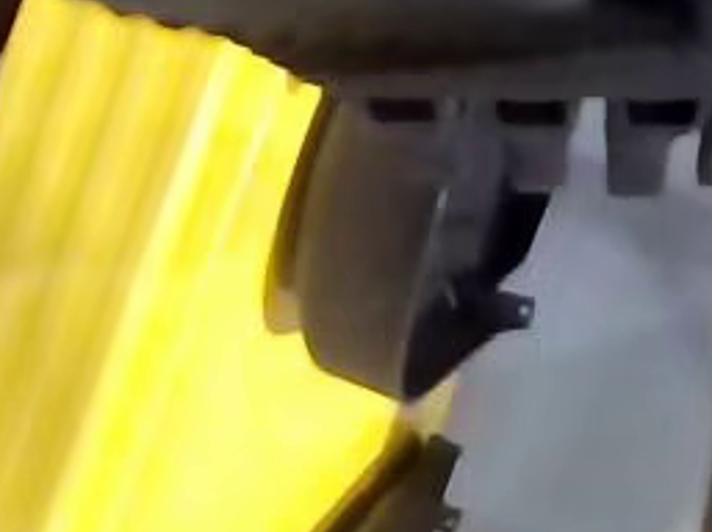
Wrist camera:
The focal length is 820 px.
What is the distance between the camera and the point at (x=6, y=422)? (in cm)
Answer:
Approximately 21.2cm.
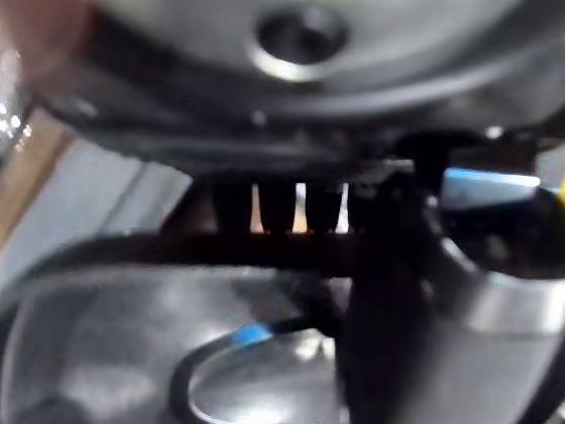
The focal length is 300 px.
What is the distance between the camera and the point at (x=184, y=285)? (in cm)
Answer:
Approximately 9.8cm.
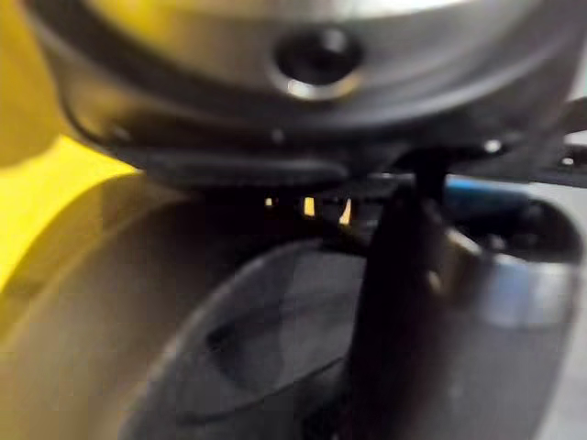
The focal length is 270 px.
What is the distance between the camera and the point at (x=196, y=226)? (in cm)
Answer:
Approximately 7.4cm.
